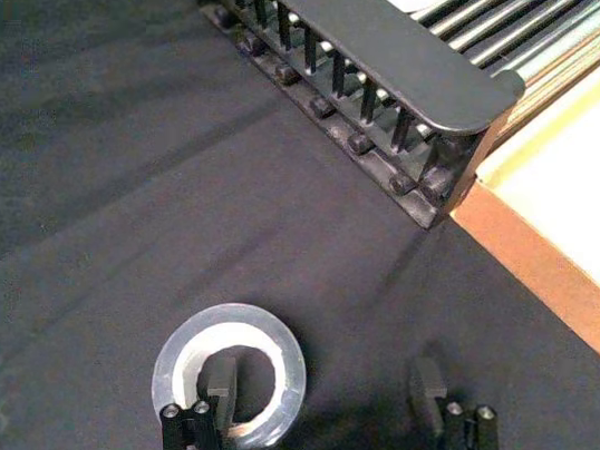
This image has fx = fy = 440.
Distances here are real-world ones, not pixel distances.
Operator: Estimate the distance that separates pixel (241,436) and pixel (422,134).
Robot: 16.1 centimetres
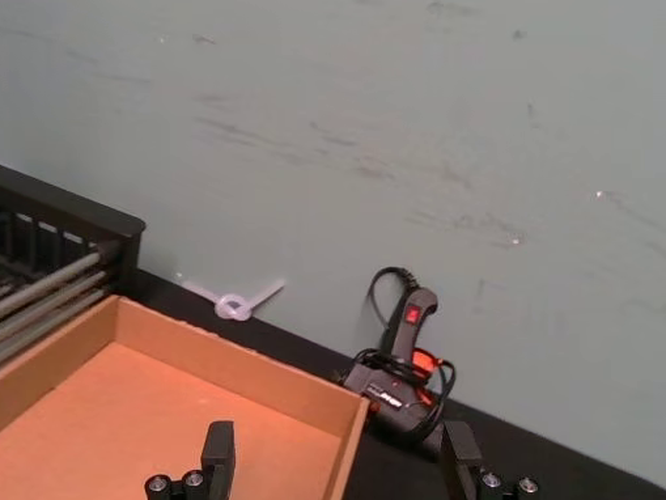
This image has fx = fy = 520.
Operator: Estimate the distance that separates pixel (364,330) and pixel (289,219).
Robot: 11.5 centimetres
